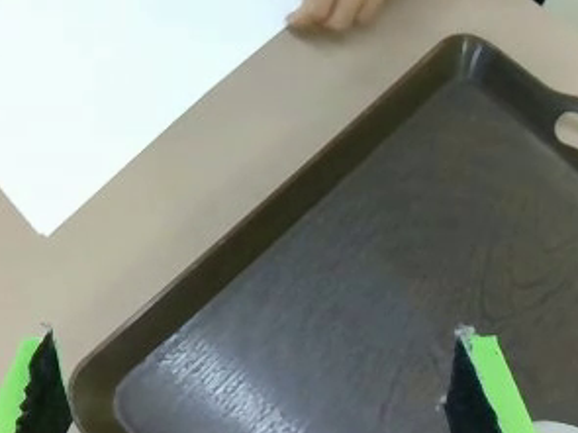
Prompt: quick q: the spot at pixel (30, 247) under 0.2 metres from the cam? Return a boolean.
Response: false

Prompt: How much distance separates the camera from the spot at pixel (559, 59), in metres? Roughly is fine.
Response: Close to 0.53 metres.

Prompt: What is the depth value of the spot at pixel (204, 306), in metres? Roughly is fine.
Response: About 0.46 metres from the camera.

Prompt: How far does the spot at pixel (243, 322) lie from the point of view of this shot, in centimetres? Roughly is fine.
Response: About 45 centimetres.

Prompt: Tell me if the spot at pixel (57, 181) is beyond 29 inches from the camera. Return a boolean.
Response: false

